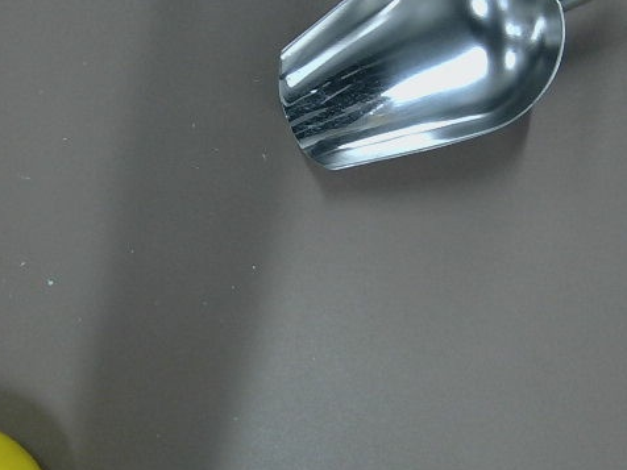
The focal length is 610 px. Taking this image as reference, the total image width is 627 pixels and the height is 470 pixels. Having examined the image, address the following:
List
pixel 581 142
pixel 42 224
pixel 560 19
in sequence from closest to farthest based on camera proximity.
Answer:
pixel 560 19, pixel 581 142, pixel 42 224

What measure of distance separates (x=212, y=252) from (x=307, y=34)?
0.133 m

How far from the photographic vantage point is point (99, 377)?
36.2 cm

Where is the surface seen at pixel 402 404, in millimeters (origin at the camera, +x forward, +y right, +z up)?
(352, 51, -97)

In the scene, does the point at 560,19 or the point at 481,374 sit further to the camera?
the point at 481,374

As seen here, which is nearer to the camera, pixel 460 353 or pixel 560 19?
pixel 560 19

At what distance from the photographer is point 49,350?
1.192 ft

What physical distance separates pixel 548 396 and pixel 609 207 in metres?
0.112

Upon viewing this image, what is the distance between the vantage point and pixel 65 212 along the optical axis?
1.173 feet

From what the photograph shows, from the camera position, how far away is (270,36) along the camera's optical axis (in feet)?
1.127

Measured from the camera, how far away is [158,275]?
0.356m

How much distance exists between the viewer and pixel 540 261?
342 millimetres

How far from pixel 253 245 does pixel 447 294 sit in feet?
0.374

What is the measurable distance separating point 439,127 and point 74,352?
245 mm

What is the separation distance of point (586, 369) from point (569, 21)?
0.642 ft

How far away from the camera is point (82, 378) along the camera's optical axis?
36.3 cm

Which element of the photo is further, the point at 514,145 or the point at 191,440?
the point at 191,440

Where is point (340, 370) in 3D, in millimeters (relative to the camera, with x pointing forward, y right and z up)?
(353, 16, -78)

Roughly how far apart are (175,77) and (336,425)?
221mm

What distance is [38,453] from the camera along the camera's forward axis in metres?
0.368

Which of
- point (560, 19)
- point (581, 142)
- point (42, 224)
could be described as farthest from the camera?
point (42, 224)

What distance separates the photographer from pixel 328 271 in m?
0.350

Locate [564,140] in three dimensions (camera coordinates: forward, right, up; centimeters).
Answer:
(33.7, 14.1, 5.3)
